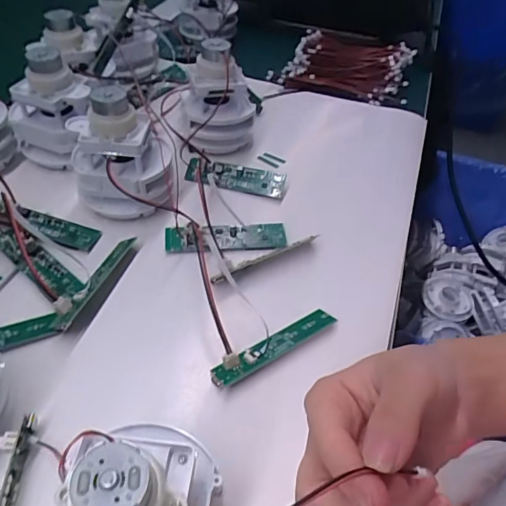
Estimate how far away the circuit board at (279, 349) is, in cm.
27.0
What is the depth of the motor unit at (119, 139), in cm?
32.5
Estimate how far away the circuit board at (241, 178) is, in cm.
37.6
